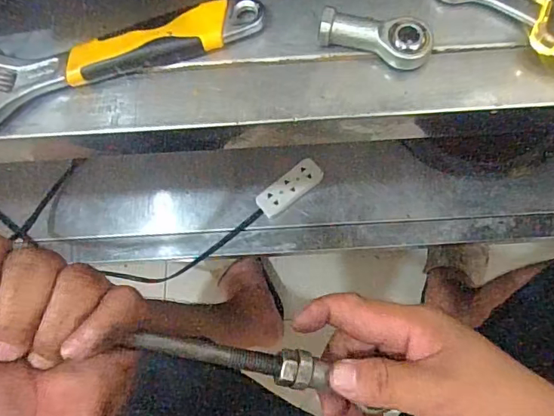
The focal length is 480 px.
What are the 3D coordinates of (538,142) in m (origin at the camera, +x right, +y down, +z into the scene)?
(0.421, -0.106, 0.757)

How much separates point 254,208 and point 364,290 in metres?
0.38

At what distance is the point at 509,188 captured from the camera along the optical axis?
29.89 inches

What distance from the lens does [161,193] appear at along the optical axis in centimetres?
78.0

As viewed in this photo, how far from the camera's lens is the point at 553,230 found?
0.74 m

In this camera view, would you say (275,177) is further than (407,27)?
Yes

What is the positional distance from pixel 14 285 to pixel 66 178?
1.983 feet

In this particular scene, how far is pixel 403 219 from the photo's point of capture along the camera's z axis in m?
0.76

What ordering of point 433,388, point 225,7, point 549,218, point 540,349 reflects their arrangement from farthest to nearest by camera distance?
1. point 549,218
2. point 540,349
3. point 225,7
4. point 433,388

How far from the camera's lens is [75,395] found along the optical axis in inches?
9.80

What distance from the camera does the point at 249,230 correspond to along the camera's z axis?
0.77 metres

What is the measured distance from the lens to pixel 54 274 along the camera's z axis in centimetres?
23.9

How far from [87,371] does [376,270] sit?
815 mm

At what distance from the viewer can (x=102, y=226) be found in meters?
0.79

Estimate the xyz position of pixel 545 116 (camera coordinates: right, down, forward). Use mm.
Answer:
(427, -145, 745)

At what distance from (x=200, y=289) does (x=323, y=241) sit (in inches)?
14.78

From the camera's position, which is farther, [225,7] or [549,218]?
[549,218]

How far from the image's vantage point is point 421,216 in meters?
0.77

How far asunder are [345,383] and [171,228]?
0.54m

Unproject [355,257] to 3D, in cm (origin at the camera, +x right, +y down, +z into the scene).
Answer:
(16.7, 10.6, 102.7)

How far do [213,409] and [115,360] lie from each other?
22.0 cm

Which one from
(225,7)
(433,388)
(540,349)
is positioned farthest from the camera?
(540,349)

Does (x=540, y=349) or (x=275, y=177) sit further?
(x=275, y=177)
